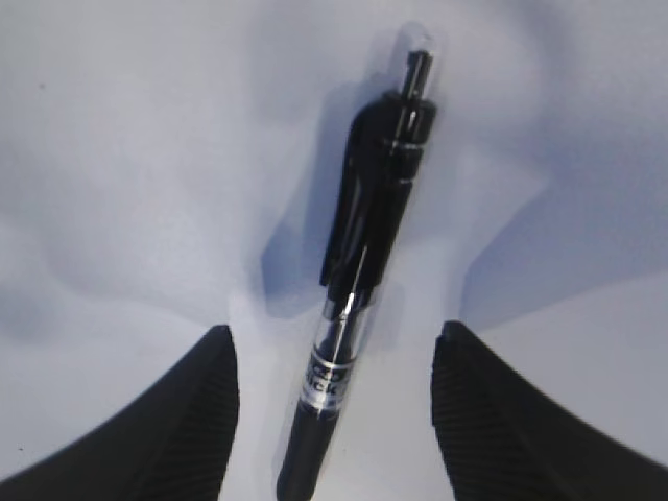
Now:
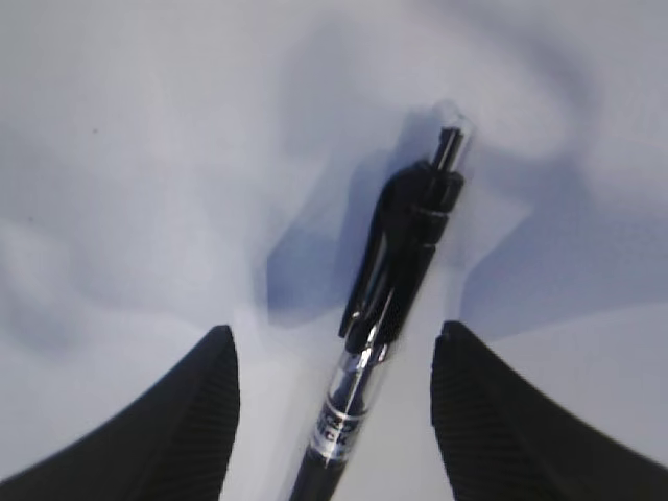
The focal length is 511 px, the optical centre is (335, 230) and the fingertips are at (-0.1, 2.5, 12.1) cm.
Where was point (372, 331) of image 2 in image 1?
[353, 275]
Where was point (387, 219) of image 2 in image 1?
[359, 158]
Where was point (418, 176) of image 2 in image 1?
[387, 107]
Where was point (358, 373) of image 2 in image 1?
[343, 320]
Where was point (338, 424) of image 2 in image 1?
[326, 374]
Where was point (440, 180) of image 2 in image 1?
[411, 108]
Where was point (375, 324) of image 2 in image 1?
[356, 267]
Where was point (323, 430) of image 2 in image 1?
[311, 381]
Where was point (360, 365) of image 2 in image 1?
[344, 312]
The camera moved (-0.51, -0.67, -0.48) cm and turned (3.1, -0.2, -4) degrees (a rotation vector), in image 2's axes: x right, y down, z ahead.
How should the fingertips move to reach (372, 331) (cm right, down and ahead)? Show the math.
In image 1: (353, 275)
Lens distortion: small
Without the rotation = (353, 275) rotated by (-3.1, 0.2, 4) degrees = (351, 304)
Disparity in y = 304 - 331 = -27 px
Pixels from centre = 304 - 230 = 74 px
Depth = (focal length * move down - pixels from centre * move ahead) / disparity = (511 * (-0.67) - 74 * (-0.48)) / (-27) = (-342.37 - (-35.52)) / (-27) = -306.85 / (-27) = 11.4 cm
Right of the camera = (x - centre x) * depth / focal length = (372 - 335) * 11.4 / 511 = 0.8 cm
Down from the camera = (y - centre y) * depth / focal length = (331 - 230) * 11.4 / 511 = 2.3 cm
From the fingertips = (right, down, depth) - fingertips = (0.8, 2.3, 11.4) - (-0.1, 2.5, 12.1) = (0.9, -0.2, -0.7) cm
Is that point where the fingertips would close? yes
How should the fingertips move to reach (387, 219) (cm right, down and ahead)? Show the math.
In image 1: (359, 158)
Lens distortion: small
Without the rotation = (359, 158) rotated by (-3.1, 0.2, 4) degrees = (365, 188)
Disparity in y = 188 - 219 = -31 px
Pixels from centre = 188 - 230 = -42 px
Depth = (focal length * move down - pixels from centre * move ahead) / disparity = (511 * (-0.67) - (-42) * (-0.48)) / (-31) = (-342.37 - 20.16) / (-31) = -362.53 / (-31) = 11.7 cm
Right of the camera = (x - centre x) * depth / focal length = (387 - 335) * 11.7 / 511 = 1.2 cm
Down from the camera = (y - centre y) * depth / focal length = (219 - 230) * 11.7 / 511 = -0.3 cm
From the fingertips = (right, down, depth) - fingertips = (1.2, -0.3, 11.7) - (-0.1, 2.5, 12.1) = (1.3, -2.8, -0.4) cm
Is that point where the fingertips would close? no
